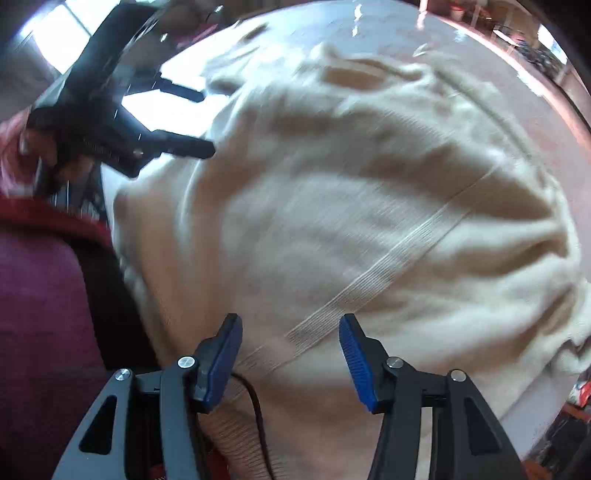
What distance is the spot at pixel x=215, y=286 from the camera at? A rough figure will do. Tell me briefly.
It's 162 mm away.
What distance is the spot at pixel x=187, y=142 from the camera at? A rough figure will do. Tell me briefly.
It's 133 mm away.
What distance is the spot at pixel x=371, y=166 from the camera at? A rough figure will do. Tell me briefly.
It's 164 mm away.
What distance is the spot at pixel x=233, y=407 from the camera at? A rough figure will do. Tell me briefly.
It's 140 mm away.
